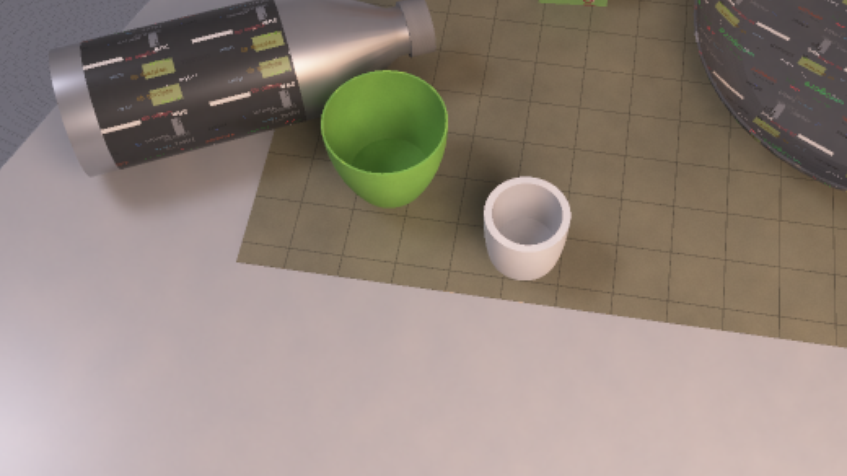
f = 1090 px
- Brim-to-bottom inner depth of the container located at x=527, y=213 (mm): 30 mm
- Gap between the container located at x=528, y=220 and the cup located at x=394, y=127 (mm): 30 mm
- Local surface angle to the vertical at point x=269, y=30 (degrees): 80°
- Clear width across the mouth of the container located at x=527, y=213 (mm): 34 mm
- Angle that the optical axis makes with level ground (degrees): 61°
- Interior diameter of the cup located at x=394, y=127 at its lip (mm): 59 mm
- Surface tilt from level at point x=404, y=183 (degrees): 83°
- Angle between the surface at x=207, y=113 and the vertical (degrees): 22°
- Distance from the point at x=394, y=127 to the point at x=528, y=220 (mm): 86 mm
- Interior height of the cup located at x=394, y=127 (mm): 45 mm
